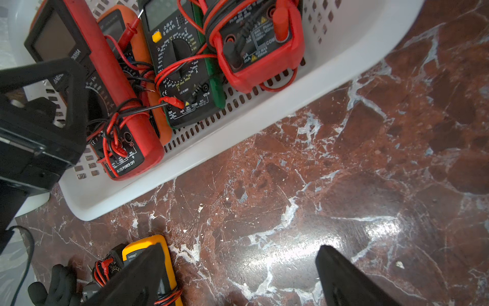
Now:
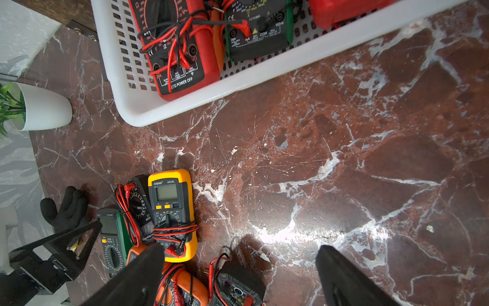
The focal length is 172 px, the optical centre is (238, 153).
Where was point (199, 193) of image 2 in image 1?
[177, 255]
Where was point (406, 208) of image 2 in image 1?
[371, 246]
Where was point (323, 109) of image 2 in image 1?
[271, 158]
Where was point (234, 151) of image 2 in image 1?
[200, 208]
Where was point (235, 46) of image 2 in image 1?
[173, 118]
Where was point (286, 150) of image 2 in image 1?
[247, 202]
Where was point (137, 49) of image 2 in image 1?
hidden
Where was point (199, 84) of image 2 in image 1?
[143, 165]
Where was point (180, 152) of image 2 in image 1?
[152, 216]
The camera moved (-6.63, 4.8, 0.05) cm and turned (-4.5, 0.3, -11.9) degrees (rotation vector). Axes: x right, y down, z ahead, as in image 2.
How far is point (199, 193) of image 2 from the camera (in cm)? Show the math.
In image 1: (177, 255)
Lens distortion: small, but non-square pixels can throw off triangulation
Depth: about 30.4 cm
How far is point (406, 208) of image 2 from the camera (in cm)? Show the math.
In image 1: (371, 246)
Lens distortion: small, but non-square pixels can throw off triangulation
Depth: about 19.2 cm
